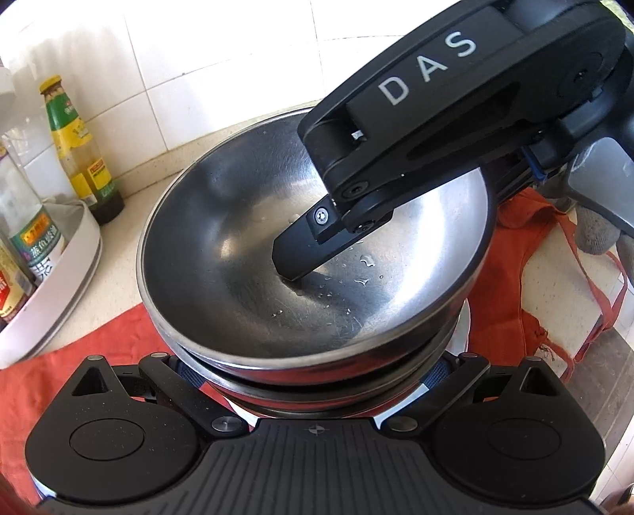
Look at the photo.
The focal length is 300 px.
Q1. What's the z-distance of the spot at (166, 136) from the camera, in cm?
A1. 49.3

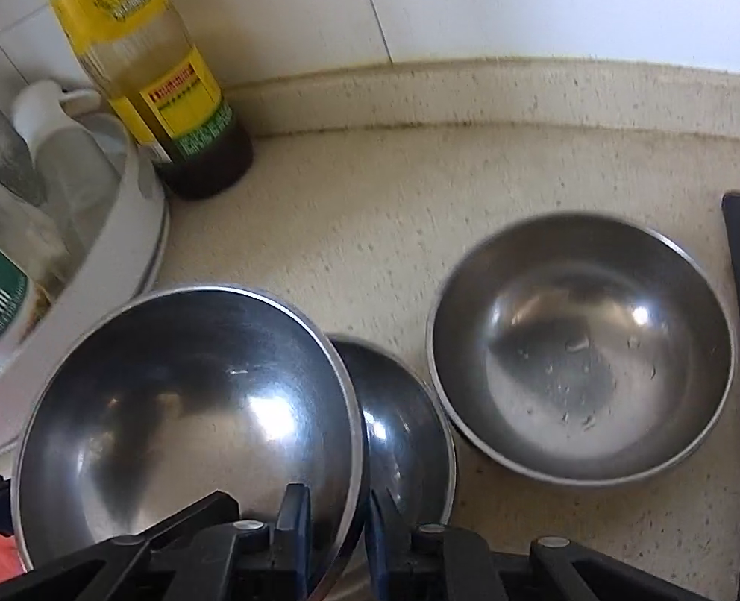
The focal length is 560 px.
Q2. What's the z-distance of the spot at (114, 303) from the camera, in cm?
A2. 30.6

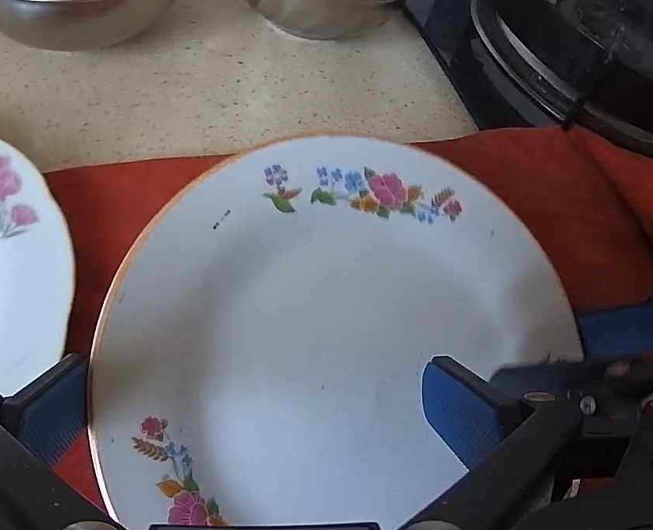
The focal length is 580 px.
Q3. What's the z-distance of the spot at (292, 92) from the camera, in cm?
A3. 28.5

